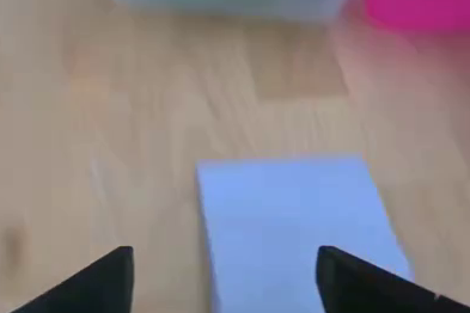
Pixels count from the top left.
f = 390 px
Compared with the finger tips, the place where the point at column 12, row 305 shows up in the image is lower.
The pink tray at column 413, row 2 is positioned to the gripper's right.
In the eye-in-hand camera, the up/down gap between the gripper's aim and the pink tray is 7.7 centimetres up.
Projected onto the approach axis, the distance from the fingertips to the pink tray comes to 11.2 centimetres.
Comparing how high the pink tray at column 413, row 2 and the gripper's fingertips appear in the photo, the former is higher.
